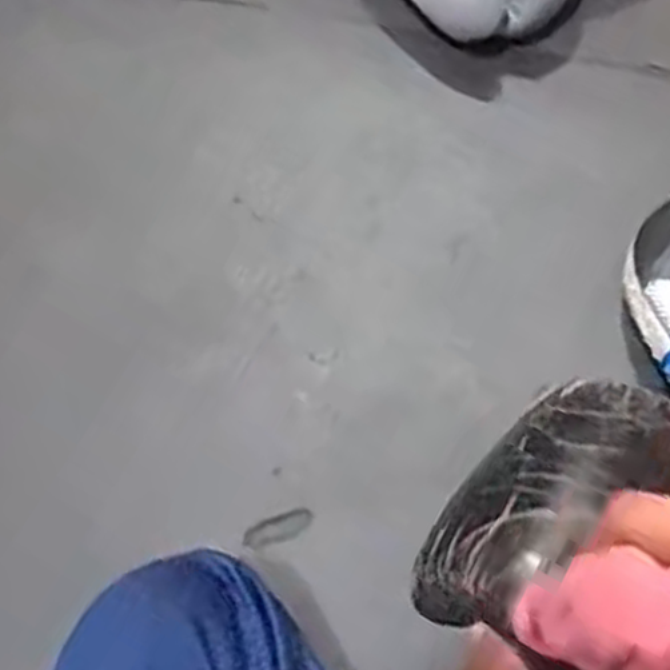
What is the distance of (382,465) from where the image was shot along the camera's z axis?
66.4 centimetres

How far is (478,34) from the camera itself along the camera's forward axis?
0.780 metres

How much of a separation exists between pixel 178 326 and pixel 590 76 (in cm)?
39.3

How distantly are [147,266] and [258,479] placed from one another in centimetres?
20.2

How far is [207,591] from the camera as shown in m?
0.511

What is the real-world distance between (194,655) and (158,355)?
30.0cm

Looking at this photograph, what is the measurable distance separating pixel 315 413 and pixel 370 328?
0.249 ft

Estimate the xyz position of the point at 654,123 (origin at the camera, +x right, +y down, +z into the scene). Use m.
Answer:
(0.263, -0.174, 0.787)

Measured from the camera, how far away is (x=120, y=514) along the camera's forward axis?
762mm

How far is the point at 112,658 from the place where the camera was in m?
0.503

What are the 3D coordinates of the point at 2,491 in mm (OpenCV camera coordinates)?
(-240, 111, 731)

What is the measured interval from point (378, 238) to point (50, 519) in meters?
0.318

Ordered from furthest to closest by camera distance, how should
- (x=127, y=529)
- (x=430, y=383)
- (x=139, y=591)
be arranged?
(x=127, y=529), (x=430, y=383), (x=139, y=591)

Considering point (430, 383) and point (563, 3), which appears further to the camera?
point (563, 3)

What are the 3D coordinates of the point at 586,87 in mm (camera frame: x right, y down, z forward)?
(208, -205, 789)

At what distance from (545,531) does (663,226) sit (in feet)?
1.134

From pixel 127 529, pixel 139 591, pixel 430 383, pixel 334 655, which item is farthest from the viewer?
pixel 127 529

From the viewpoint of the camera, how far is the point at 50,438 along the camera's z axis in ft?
2.440

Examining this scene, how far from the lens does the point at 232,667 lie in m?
0.498

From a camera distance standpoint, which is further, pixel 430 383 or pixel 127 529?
pixel 127 529

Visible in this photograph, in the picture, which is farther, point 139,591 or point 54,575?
point 54,575

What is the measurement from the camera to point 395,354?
2.310 feet

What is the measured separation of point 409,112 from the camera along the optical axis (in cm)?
78.3
